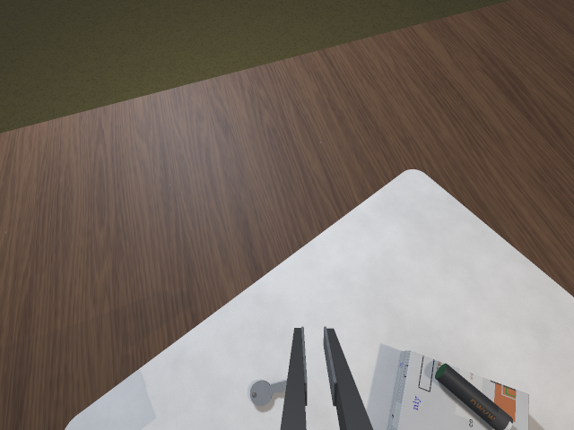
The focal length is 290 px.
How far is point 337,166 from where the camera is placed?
0.349 meters

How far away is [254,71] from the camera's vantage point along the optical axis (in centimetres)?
43.2

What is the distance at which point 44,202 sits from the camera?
352 mm

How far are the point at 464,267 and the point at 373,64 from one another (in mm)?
310

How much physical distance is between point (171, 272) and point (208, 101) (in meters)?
0.247

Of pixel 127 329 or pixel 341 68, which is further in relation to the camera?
pixel 341 68

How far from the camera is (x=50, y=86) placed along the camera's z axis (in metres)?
1.499

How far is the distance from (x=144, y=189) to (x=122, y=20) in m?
1.954

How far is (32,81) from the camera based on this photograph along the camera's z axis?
1526mm

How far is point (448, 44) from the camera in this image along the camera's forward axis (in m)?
0.432

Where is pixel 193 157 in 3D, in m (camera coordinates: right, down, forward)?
(-0.120, -0.074, 0.369)

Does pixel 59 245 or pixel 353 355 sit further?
pixel 59 245

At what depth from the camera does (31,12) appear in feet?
5.954

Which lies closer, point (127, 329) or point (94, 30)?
point (127, 329)

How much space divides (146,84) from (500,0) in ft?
6.426

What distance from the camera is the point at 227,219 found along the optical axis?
0.327m

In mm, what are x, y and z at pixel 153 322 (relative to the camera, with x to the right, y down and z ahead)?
(-131, 105, 283)
